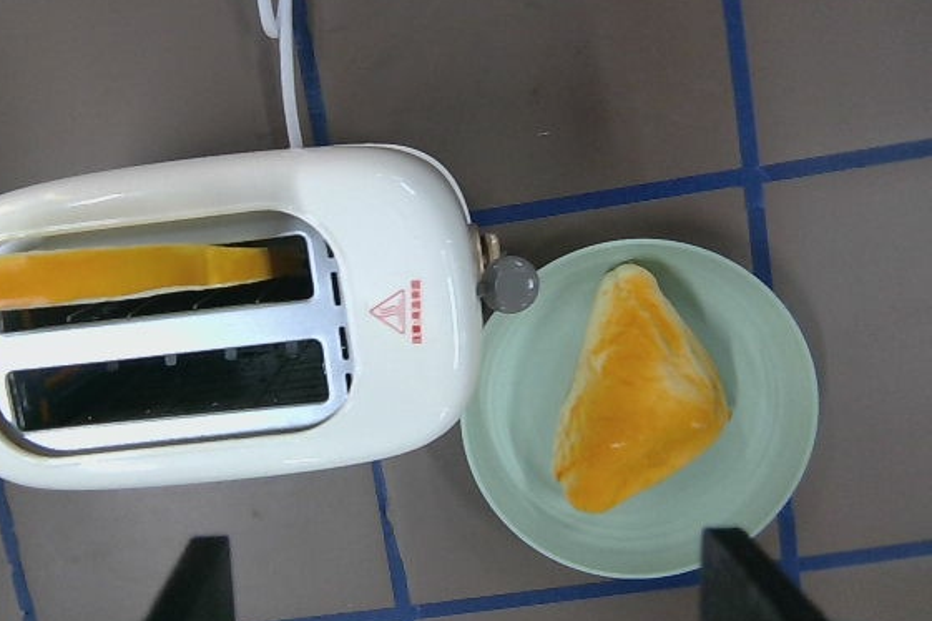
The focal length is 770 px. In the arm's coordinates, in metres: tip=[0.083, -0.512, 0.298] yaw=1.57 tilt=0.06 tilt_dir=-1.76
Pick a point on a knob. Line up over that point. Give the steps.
Knob: pixel (510, 283)
Where the gripper would land: (459, 389)
Offset right in the picture: about 0.022 m
Offset up in the picture: about 0.040 m
Picture right, in the arm's axes = (cos(yaw), sin(yaw)) = (cos(1.57), sin(1.57)) = (0.001, 1.000)
Picture up, in the arm's axes = (-sin(yaw), cos(yaw)) = (-1.000, 0.001)
Move = offset right * picture right + offset up * picture up = 0.022 * (0.001, 1.000) + 0.040 * (-1.000, 0.001) = (-0.040, 0.022) m
Target = tip + move = (0.083, -0.512) + (-0.040, 0.022) = (0.043, -0.490) m
Length of the move = sqrt((-0.040)^2 + 0.022^2) = 0.046 m
Already lined up (within 0.02 m)? 0.046 >= 0.02, so no
